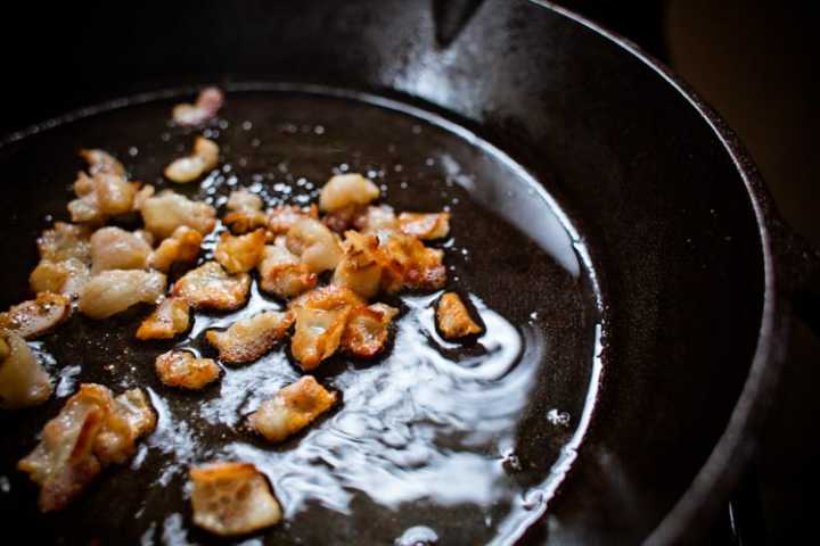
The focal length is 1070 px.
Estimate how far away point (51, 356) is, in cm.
31.4
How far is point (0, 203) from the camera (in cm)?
36.7
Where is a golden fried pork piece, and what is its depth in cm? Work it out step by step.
Position in the image: (85, 441)
Edges: (39, 484), (141, 391)
Size in the image = √((141 - 39)² + (484 - 391)²) = 138 px
True size ≈ 3.7 cm
Distance = focal length · true size / size in the image = 1070 · 3.7 / 138 = 28.7 cm
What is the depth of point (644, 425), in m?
0.304
